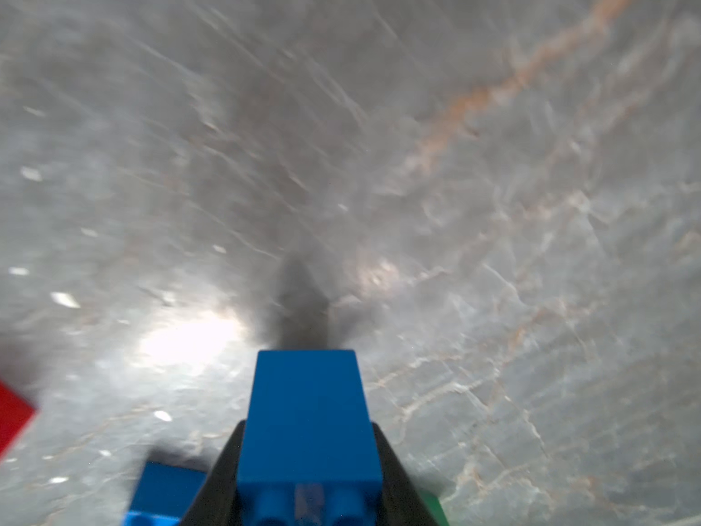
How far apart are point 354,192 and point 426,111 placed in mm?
30

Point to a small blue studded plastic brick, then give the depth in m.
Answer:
(307, 414), 0.076 m

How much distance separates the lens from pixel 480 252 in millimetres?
117

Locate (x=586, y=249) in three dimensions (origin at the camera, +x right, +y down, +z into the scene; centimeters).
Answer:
(8.7, -0.5, 12.6)

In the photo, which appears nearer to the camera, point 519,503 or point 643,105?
point 643,105

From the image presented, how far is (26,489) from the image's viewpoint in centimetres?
11.7

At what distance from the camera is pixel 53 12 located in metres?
0.064

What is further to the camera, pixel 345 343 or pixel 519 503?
pixel 519 503

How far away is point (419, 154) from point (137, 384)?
0.420 feet

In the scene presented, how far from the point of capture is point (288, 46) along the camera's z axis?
3.10 inches

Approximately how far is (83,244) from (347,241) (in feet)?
0.276

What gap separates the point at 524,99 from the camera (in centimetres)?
9.9

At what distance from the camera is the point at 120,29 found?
0.225 ft

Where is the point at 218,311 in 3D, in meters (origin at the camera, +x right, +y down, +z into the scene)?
(-0.048, 0.016, 0.104)

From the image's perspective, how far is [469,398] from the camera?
0.481 ft

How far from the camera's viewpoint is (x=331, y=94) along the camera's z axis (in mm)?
86

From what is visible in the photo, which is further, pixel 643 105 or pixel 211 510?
pixel 643 105

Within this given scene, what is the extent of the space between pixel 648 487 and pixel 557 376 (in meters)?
0.124
